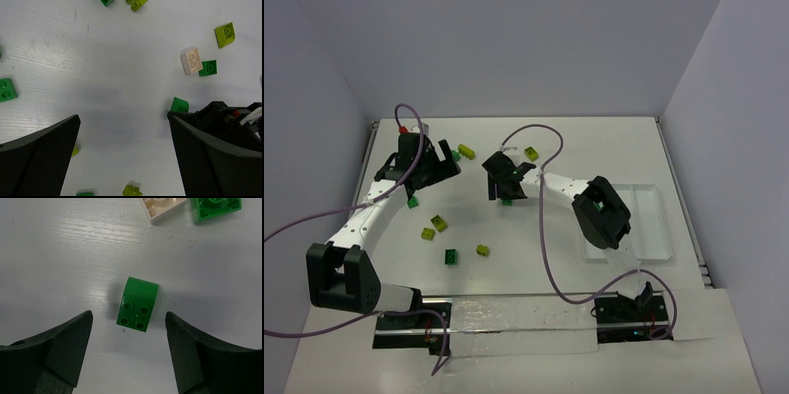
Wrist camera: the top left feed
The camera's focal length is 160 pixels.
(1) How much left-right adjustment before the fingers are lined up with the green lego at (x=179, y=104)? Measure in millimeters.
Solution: Approximately 106 mm to the right.
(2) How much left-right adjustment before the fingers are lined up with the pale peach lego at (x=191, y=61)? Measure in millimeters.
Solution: Approximately 129 mm to the right.
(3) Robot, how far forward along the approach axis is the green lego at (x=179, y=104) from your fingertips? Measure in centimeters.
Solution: Around 12.2 cm to go.
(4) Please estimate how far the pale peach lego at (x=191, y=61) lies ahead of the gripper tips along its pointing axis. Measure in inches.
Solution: Around 7.4 in to go.
